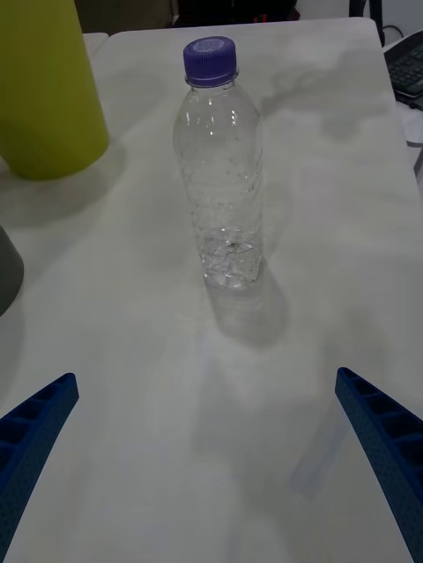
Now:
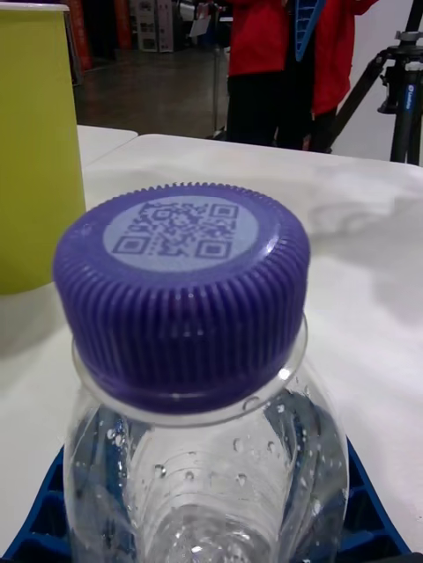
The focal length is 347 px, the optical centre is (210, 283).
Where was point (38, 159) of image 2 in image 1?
[68, 67]
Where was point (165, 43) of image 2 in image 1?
out of view
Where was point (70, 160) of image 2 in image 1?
[85, 64]
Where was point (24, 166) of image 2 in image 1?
[61, 73]
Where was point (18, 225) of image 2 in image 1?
[65, 120]
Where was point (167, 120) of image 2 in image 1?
[118, 12]
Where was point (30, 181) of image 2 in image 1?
[67, 85]
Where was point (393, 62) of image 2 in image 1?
out of view
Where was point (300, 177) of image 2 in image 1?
[260, 49]
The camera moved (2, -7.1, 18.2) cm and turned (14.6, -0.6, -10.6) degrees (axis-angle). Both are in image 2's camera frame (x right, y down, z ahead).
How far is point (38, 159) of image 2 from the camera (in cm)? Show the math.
Same point in image 1: (68, 67)
Lens distortion: small
Corrected for the turn = (68, 67) rotated by (-14.6, 0.6, 10.6) degrees = (118, 157)
Parallax in x = 118 - 38 = 80 px
Pixels from centre = 118 - 210 = -92 px
Depth = (focal length · move right - pixels from centre · move ahead) / parallax = (347 · 2 - (-92) · 18.2) / 80 = (694 - (-1674.4)) / 80 = 2368.4 / 80 = 29.6 cm
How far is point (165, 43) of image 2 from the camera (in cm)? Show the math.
Same point in image 1: out of view, so can't triangulate
Depth by eye ≈ 527.5 cm
